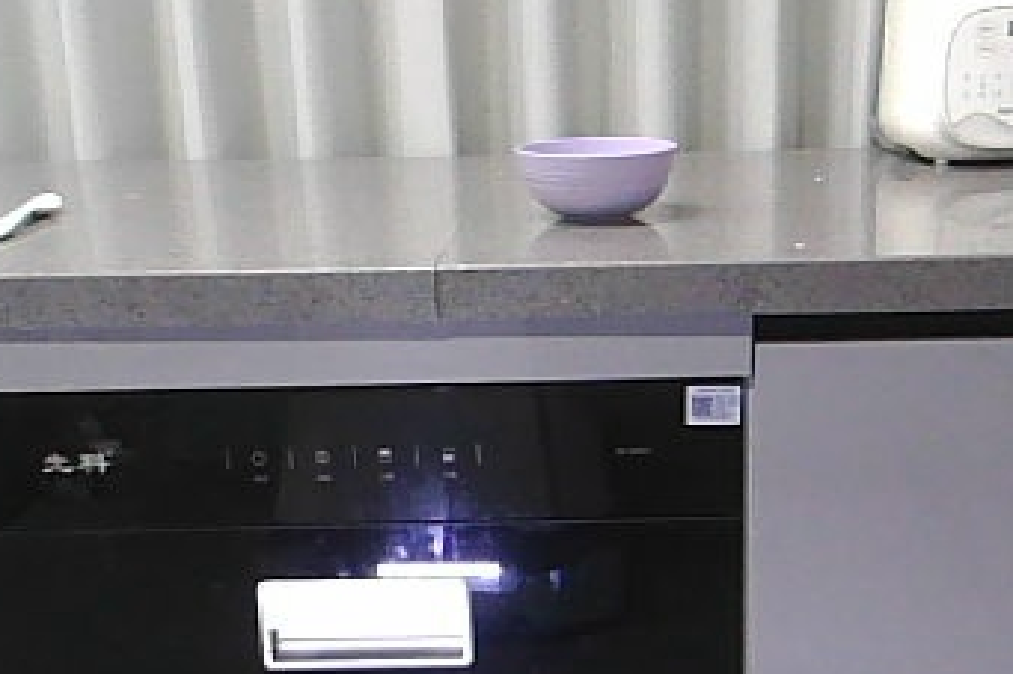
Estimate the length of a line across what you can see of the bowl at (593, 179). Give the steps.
Physical size ~ 11.3 cm
Edge pixels: (524, 179), (666, 179)
Apparent size = 666 - 524 = 142 px
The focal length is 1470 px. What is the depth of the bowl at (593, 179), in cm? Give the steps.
Depth = focal length * physical size / apparent size = 1470 * 11.3 / 142 = 117.0 cm
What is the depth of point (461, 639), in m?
1.141
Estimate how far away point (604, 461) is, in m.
1.091
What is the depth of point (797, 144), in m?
1.650
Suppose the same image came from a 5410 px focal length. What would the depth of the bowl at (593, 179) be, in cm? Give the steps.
Depth = focal length * physical size / apparent size = 5410 * 11.3 / 142 = 430.5 cm
